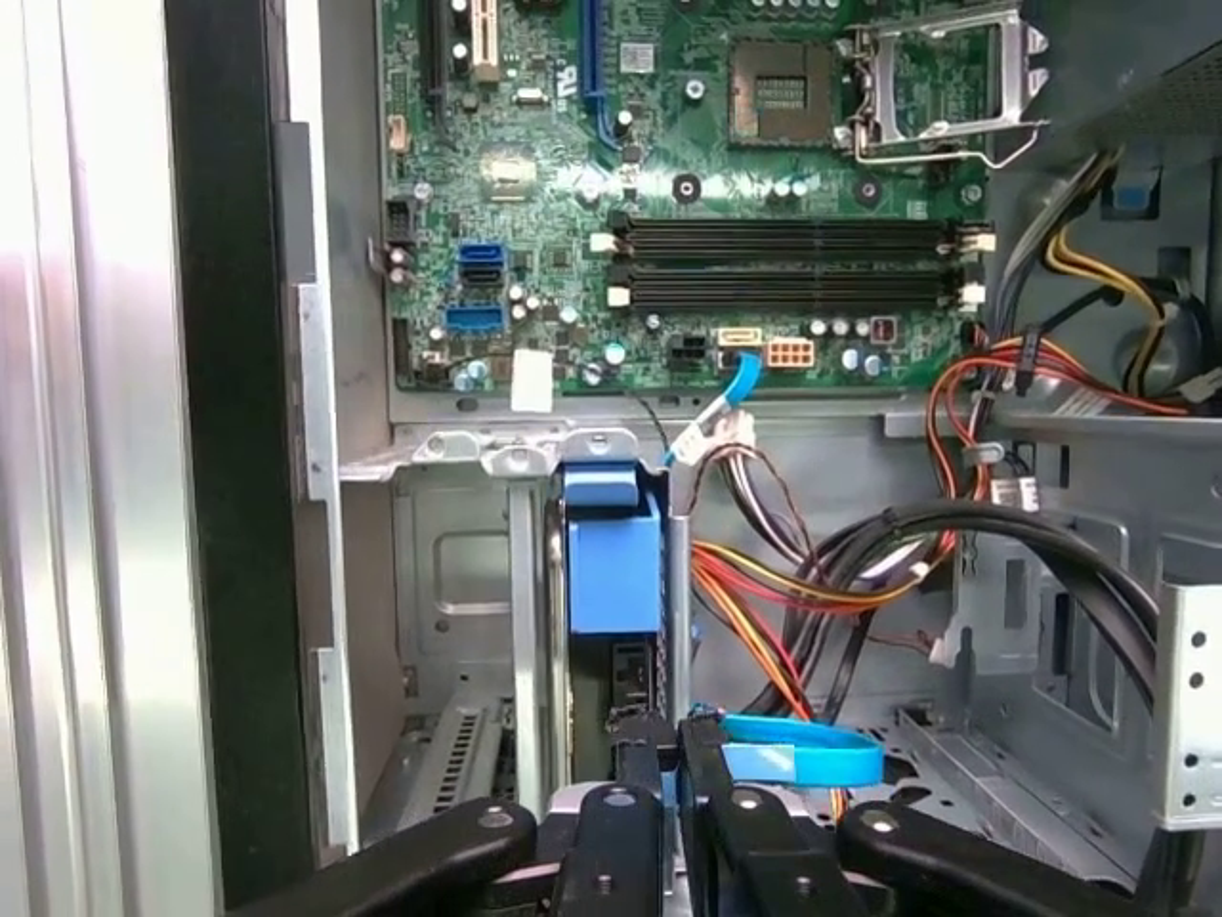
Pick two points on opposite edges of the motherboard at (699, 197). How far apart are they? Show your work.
Actual size ≈ 24.4 cm
Endpoints: (386, 197), (984, 197)
Size in the image = 984 - 386 = 598 px
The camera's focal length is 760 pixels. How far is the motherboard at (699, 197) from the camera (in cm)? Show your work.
Distance = focal length × actual size / size in the image = 760 × 24.4 / 598 = 31.0 cm
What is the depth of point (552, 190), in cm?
30.4
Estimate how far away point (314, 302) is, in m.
0.155
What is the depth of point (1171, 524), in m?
0.222
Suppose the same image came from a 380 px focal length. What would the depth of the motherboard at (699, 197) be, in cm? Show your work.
Distance = focal length × actual size / size in the image = 380 × 24.4 / 598 = 15.5 cm
